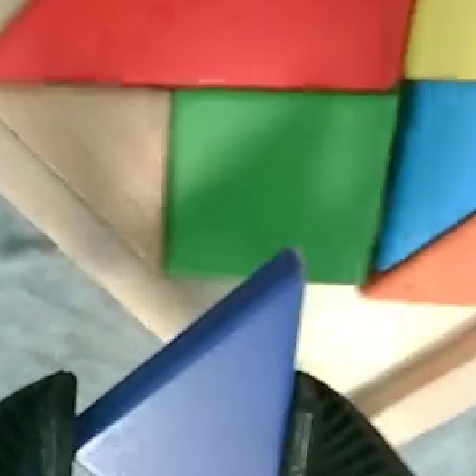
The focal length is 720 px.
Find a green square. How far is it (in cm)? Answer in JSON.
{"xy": [274, 171], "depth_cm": 12.2}
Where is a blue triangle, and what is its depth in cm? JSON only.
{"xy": [473, 139], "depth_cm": 11.8}
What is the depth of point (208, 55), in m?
0.114
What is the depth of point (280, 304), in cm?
10.3
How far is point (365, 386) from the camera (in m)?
0.146
